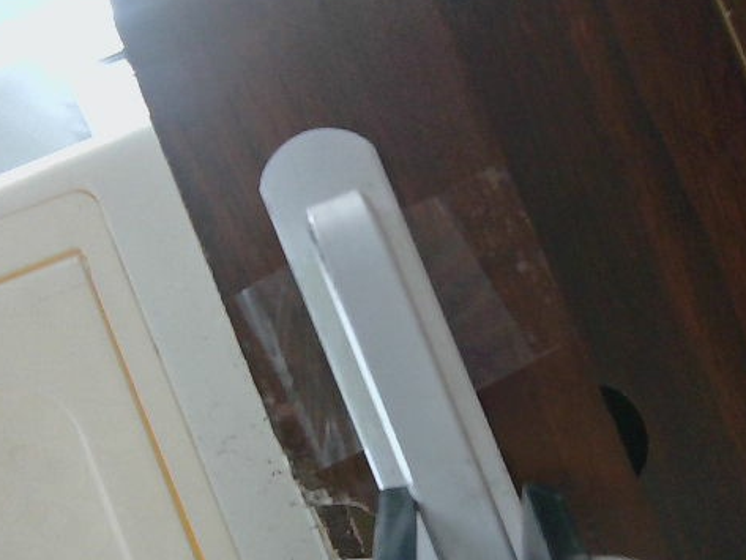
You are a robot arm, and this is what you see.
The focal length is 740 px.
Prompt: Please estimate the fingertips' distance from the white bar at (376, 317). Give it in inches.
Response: 2

